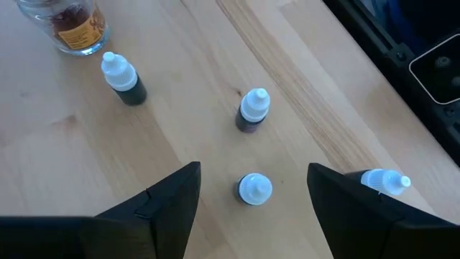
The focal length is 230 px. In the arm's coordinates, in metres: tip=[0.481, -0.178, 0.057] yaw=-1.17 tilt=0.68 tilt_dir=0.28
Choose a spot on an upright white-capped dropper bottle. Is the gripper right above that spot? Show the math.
Upright white-capped dropper bottle: at (254, 188)
Where the gripper would land: (247, 177)
Offset right in the image ≈ 0.003 m
Offset up in the image ≈ -0.007 m
Image right, in the arm's axes = (cos(yaw), sin(yaw)) = (cos(-1.17), sin(-1.17)) = (0.390, -0.921)
Image up, in the arm's axes = (-sin(yaw), cos(yaw)) = (0.921, 0.390)
Move = offset right × image right + offset up × image up = 0.003 × (0.390, -0.921) + (-0.007) × (0.921, 0.390) = (-0.005, -0.005) m
Goal = tip + move = (0.481, -0.178) + (-0.005, -0.005) = (0.476, -0.183) m
Length of the move = √((-0.005)² + (-0.005)²) = 0.007 m
Lined up (within 0.02 m)? 0.007 < 0.02, so yes
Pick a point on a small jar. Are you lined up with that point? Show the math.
Small jar: at (66, 23)
Where the gripper would land: (247, 177)
Offset right in the image ≈ -0.115 m
Offset up in the image ≈ 0.095 m
Image right, in the arm's axes = (cos(yaw), sin(yaw)) = (cos(-1.17), sin(-1.17)) = (0.390, -0.921)
Image up, in the arm's axes = (-sin(yaw), cos(yaw)) = (0.921, 0.390)
Move = offset right × image right + offset up × image up = -0.115 × (0.390, -0.921) + 0.095 × (0.921, 0.390) = (0.043, 0.143) m
Goal = tip + move = (0.481, -0.178) + (0.043, 0.143) = (0.524, -0.035) m
Length of the move = √(0.043² + 0.143²) = 0.149 m
Lined up (within 0.02 m)? 0.149 ≥ 0.02, so no
